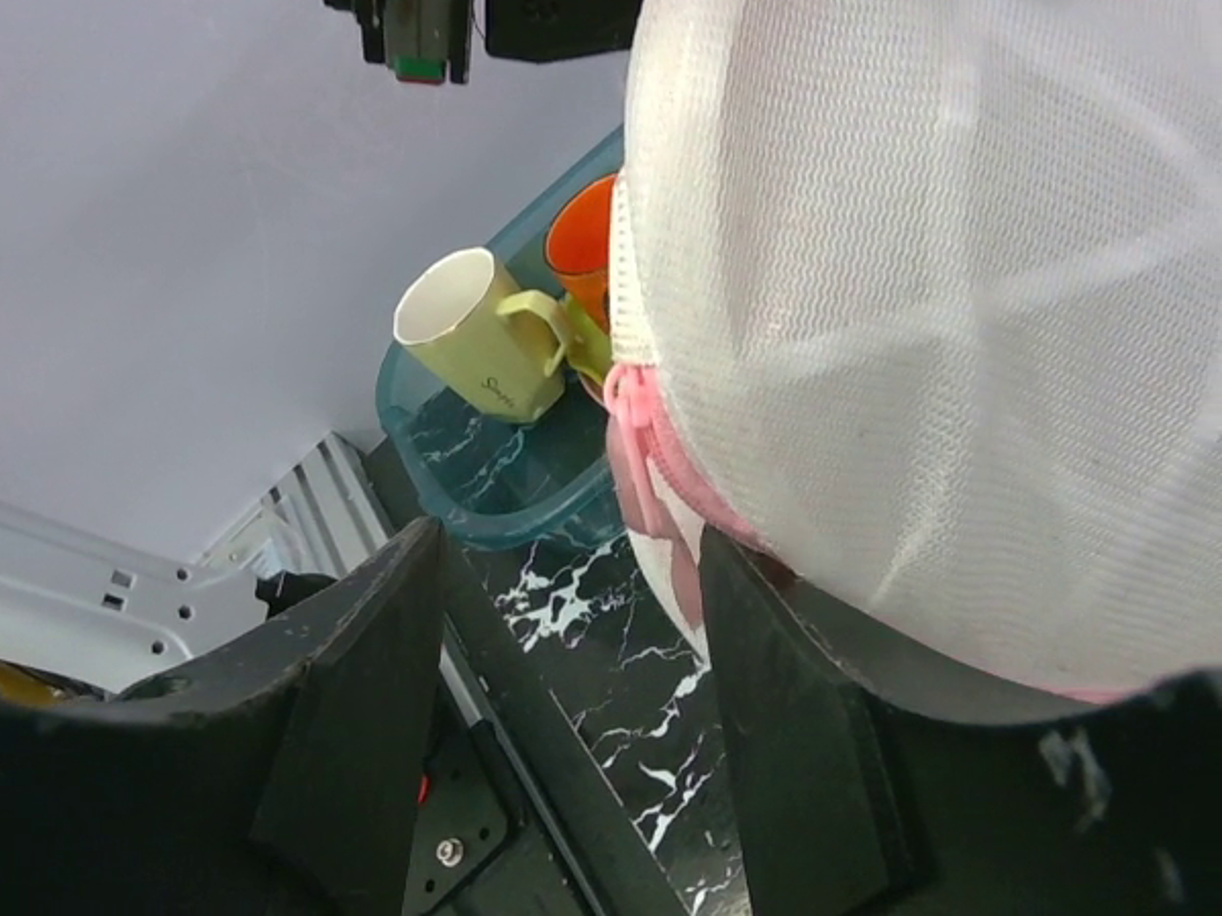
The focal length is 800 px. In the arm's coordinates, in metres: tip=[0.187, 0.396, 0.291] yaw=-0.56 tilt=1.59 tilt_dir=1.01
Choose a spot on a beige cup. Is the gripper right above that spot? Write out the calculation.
Beige cup: at (494, 339)
Where the gripper would land: (912, 856)
Offset right in the image ≈ -0.155 m
Offset up in the image ≈ 0.297 m
Image right, in the arm's axes = (cos(yaw), sin(yaw)) = (cos(-0.56), sin(-0.56)) = (0.847, -0.531)
Image up, in the arm's axes = (-sin(yaw), cos(yaw)) = (0.531, 0.847)
Move = offset right · image right + offset up · image up = -0.155 · (0.847, -0.531) + 0.297 · (0.531, 0.847) = (0.026, 0.334) m
Target = tip + move = (0.187, 0.396) + (0.026, 0.334) = (0.213, 0.730) m
Distance to move = √(0.026² + 0.334²) = 0.335 m
Lined up (within 0.02 m)? 0.335 ≥ 0.02, so no
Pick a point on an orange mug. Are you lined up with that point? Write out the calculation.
Orange mug: at (580, 231)
Where the gripper would land: (912, 856)
Offset right in the image ≈ -0.084 m
Offset up in the image ≈ 0.346 m
Image right, in the arm's axes = (cos(yaw), sin(yaw)) = (cos(-0.56), sin(-0.56)) = (0.847, -0.531)
Image up, in the arm's axes = (-sin(yaw), cos(yaw)) = (0.531, 0.847)
Move = offset right · image right + offset up · image up = -0.084 · (0.847, -0.531) + 0.346 · (0.531, 0.847) = (0.113, 0.338) m
Target = tip + move = (0.187, 0.396) + (0.113, 0.338) = (0.300, 0.734) m
Distance to move = √(0.113² + 0.338²) = 0.356 m
Lined up (within 0.02 m)? 0.356 ≥ 0.02, so no
